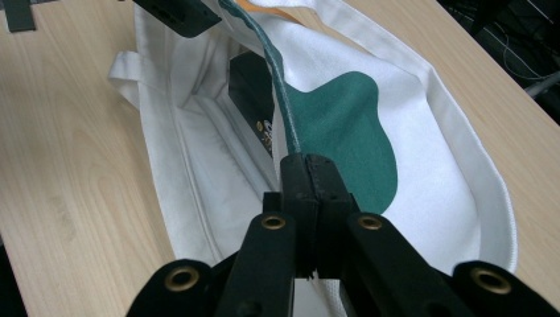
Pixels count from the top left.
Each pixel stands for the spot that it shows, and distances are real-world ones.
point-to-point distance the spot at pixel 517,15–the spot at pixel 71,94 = 239 centimeters
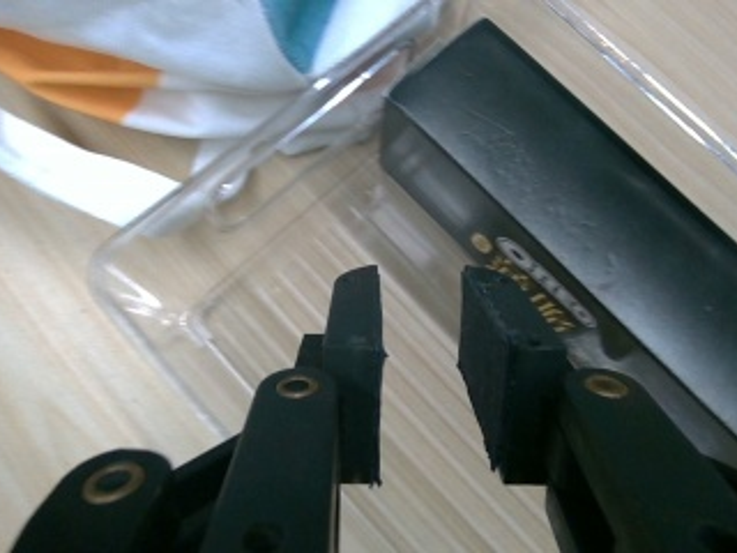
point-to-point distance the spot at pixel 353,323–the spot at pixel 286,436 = 3 centimeters
